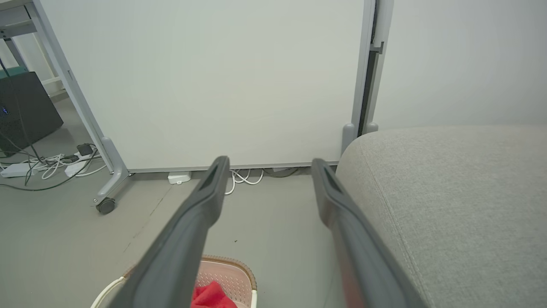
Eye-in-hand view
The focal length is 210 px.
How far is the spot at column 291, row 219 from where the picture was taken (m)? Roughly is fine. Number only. 0.71
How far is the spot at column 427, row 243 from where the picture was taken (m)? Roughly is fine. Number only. 0.23
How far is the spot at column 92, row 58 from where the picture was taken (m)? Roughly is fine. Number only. 0.66
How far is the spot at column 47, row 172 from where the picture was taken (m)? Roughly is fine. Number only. 1.08
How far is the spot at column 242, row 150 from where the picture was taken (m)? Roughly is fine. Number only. 0.82
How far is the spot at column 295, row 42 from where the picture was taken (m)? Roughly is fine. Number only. 0.61
